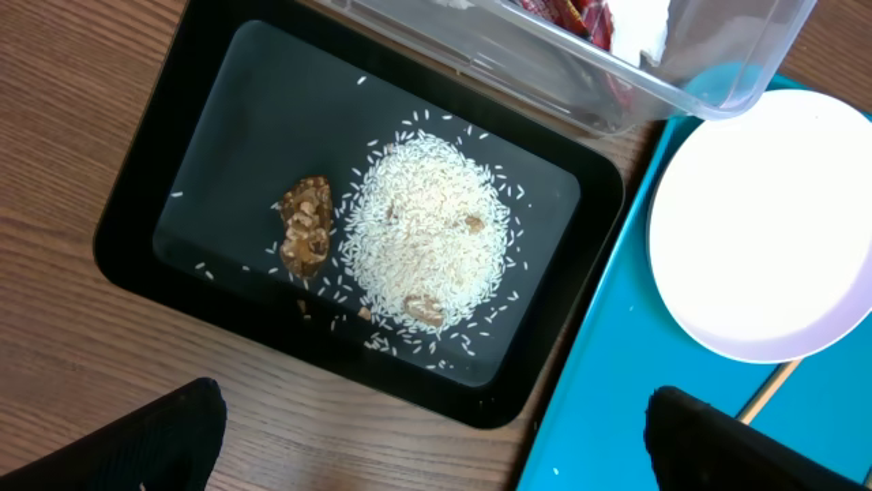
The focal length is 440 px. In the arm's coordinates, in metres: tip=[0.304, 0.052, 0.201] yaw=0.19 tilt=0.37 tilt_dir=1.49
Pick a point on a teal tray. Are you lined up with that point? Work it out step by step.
Teal tray: at (634, 355)
Spot straight below the gripper: (405, 267)
Offset right in the picture ≈ 0.167 m
Offset up in the picture ≈ -0.068 m
Picture right, in the arm's axes = (cos(yaw), sin(yaw)) = (cos(0.19), sin(0.19)) = (0.982, 0.189)
Picture up, in the arm's axes = (-sin(yaw), cos(yaw)) = (-0.189, 0.982)
Move = offset right × picture right + offset up × picture up = 0.167 × (0.982, 0.189) + (-0.068) × (-0.189, 0.982) = (0.177, -0.035) m
Target = tip + move = (0.304, 0.052) + (0.177, -0.035) = (0.481, 0.017) m
Length of the move = √(0.177² + (-0.035)²) = 0.180 m
Lined up (within 0.02 m)? 0.180 ≥ 0.02, so no
